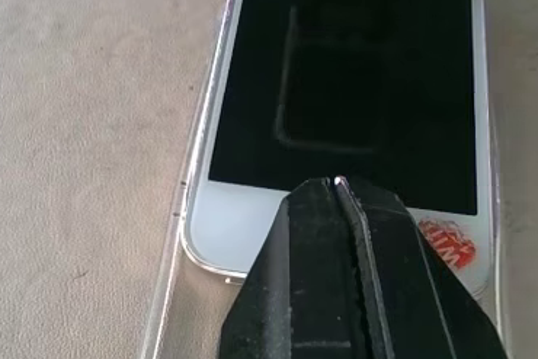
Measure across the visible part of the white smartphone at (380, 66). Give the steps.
Physical size: about 5.5 cm
Edges: (220, 40), (487, 84)
Size in pixels = sqrt((487 - 220)^2 + (84 - 40)^2) = 271 px
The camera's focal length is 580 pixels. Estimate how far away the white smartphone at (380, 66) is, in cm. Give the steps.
Depth = focal length * physical size / size in pixels = 580 * 5.5 / 271 = 11.8 cm
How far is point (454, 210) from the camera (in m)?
0.103
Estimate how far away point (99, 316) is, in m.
0.102
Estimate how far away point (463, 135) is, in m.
0.110
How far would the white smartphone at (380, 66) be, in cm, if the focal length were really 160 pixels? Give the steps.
Depth = focal length * physical size / size in pixels = 160 * 5.5 / 271 = 3.2 cm
